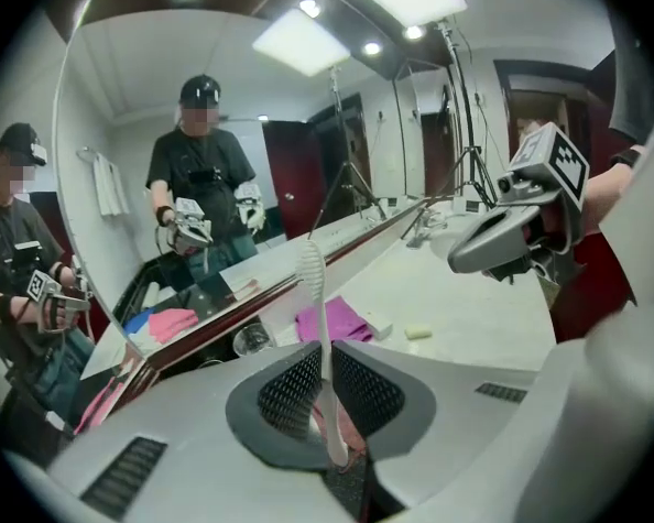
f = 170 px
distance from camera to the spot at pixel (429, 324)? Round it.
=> Approx. 34 cm
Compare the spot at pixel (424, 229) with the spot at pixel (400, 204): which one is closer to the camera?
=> The spot at pixel (424, 229)
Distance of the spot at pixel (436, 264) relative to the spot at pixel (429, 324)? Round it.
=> Approx. 30 cm
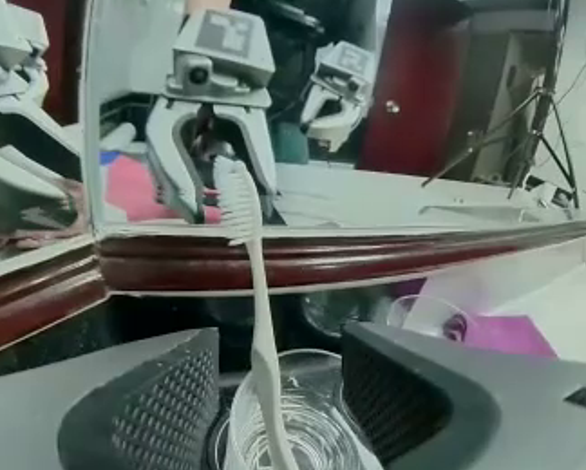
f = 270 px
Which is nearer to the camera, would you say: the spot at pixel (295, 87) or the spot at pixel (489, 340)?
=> The spot at pixel (489, 340)
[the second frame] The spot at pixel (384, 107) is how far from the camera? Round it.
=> Approx. 156 cm
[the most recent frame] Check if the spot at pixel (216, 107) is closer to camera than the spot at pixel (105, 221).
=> No
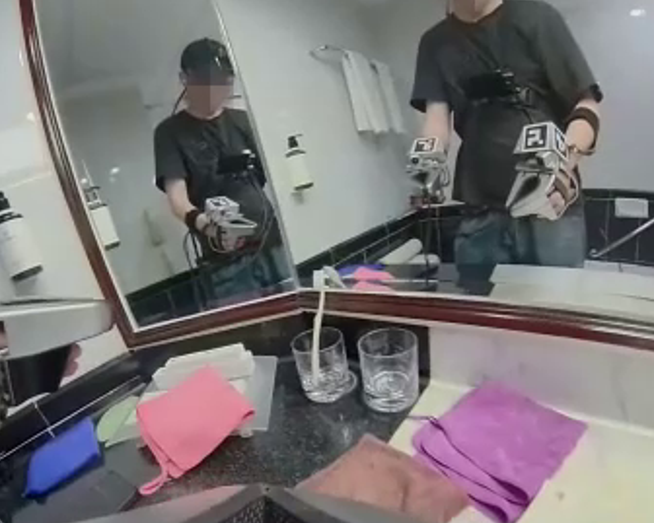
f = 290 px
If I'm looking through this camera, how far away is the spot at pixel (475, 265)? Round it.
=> Approx. 92 cm
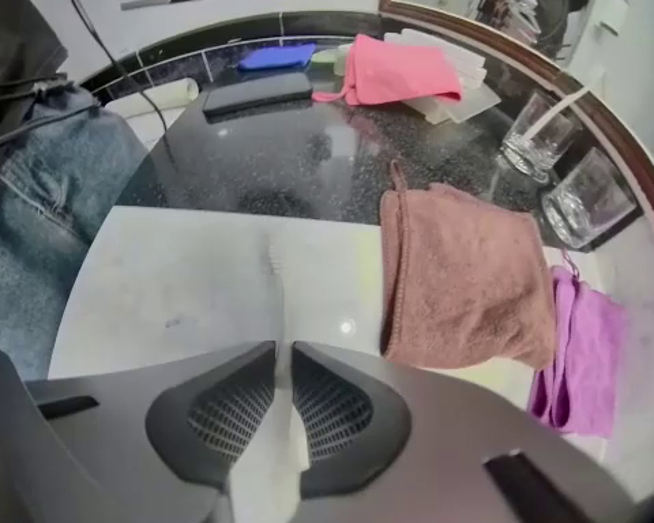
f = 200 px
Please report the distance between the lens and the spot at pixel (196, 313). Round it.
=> Approx. 13 cm
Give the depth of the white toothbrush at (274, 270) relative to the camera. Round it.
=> Approx. 15 cm
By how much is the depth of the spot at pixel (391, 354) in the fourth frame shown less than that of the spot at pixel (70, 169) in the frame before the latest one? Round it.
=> 33 cm
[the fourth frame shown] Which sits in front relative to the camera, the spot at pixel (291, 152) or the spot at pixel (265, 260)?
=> The spot at pixel (265, 260)
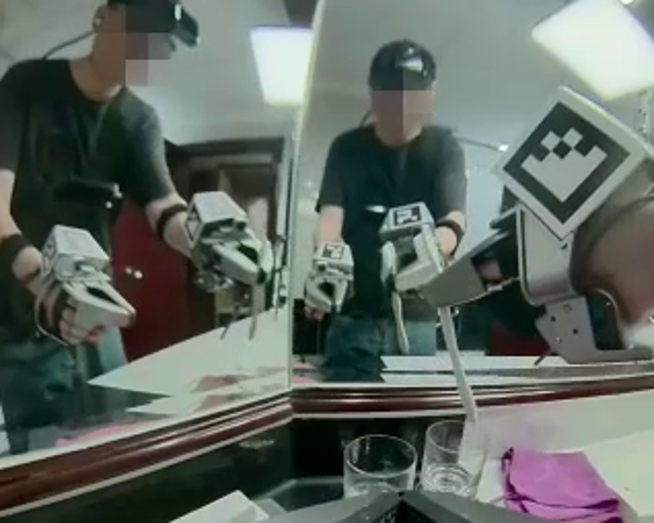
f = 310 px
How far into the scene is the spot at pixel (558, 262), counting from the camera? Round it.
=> Approx. 14 cm
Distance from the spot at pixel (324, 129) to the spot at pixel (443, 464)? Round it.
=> Approx. 183 cm
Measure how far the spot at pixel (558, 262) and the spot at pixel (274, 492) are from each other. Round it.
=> Approx. 39 cm
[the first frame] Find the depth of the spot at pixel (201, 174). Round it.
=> Approx. 64 cm
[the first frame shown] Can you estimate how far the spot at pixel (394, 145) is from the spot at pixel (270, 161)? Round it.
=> Approx. 123 cm
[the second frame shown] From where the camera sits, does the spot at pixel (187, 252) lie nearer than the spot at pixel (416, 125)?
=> Yes
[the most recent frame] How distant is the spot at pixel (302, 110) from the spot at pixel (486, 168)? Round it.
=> Approx. 192 cm
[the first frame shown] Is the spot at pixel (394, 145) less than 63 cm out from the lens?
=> No
